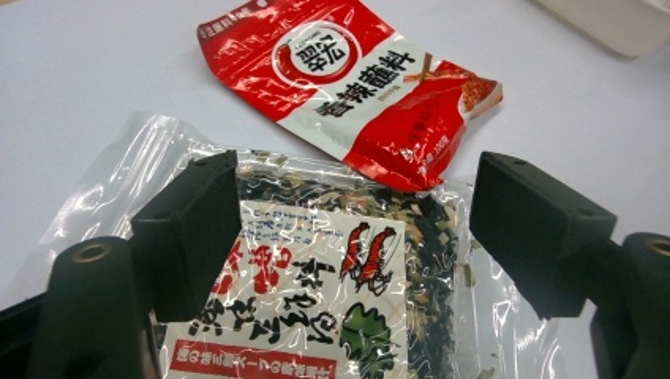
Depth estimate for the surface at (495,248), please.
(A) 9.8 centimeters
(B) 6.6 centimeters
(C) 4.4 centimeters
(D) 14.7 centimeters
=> (A) 9.8 centimeters
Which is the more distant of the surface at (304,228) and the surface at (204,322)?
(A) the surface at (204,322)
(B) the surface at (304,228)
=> (B) the surface at (304,228)
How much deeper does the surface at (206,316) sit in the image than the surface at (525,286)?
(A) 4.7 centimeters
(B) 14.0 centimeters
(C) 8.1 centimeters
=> (C) 8.1 centimeters
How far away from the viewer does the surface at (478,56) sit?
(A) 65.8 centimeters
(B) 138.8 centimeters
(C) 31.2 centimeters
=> (C) 31.2 centimeters
